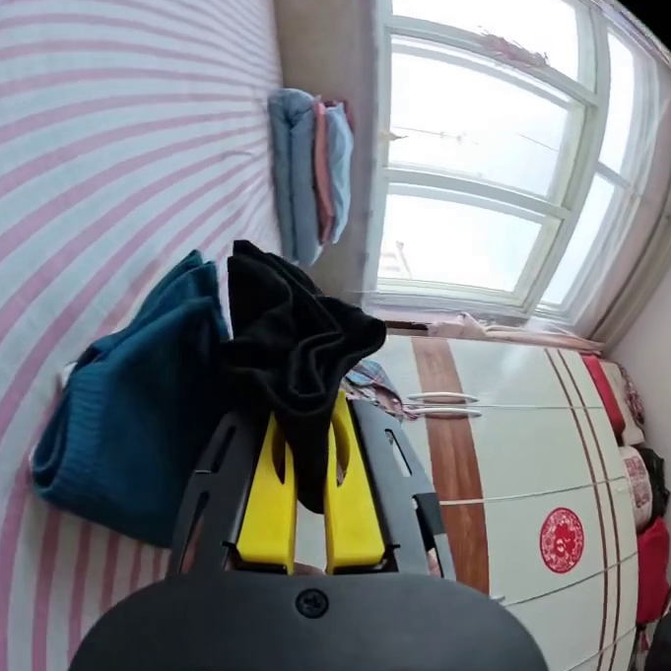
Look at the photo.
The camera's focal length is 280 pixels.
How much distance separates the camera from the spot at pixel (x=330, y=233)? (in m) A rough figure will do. 1.05 metres.
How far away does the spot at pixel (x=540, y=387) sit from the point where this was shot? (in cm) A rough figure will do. 153 centimetres.
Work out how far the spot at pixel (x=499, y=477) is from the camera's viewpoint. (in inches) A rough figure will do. 44 inches.
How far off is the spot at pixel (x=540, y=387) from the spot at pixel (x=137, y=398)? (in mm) 2032 millimetres.
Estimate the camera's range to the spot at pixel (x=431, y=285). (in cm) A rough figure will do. 227 centimetres.
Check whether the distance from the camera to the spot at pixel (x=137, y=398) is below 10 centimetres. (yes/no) No.
